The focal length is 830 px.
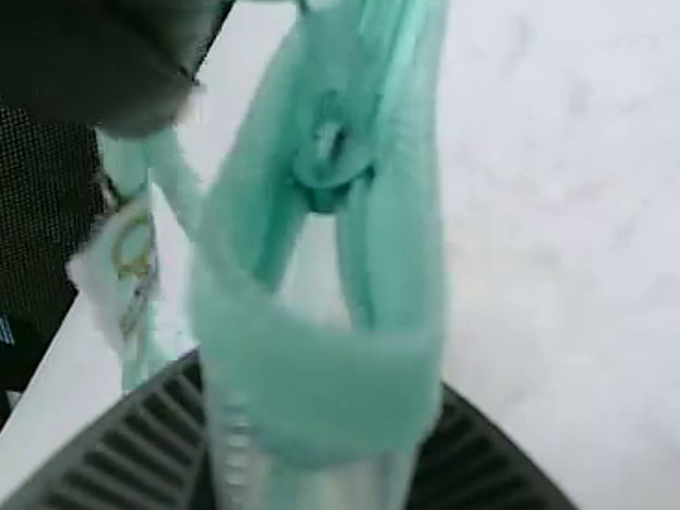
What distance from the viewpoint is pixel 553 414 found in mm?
206

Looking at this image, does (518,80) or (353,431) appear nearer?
(353,431)

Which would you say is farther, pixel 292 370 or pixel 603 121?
pixel 603 121

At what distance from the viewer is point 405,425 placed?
3.87 inches

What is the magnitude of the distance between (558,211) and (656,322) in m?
0.043

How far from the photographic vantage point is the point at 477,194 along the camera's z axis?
247 mm

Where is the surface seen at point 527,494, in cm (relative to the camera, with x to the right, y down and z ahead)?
(2.2, 2.8, 10.1)

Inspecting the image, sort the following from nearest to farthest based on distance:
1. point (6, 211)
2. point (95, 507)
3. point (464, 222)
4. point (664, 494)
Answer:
1. point (95, 507)
2. point (664, 494)
3. point (464, 222)
4. point (6, 211)

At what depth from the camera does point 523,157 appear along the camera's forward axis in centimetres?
23.9

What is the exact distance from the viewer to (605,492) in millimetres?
191

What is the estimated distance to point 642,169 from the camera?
20.9cm

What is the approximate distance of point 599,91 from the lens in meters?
0.226

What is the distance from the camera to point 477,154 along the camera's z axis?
0.253m

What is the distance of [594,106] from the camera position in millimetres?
226

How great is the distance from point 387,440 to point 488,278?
0.465ft

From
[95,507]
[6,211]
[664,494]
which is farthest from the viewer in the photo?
[6,211]

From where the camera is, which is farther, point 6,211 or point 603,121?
point 6,211

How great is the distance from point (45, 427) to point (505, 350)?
0.296 meters

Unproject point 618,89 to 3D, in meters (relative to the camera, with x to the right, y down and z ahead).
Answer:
(0.074, -0.044, 0.222)

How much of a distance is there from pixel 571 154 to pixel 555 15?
50 mm

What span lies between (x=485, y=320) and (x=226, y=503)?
0.459 feet

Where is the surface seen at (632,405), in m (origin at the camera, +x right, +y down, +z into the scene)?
(0.065, 0.033, 0.191)

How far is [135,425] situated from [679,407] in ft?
0.411
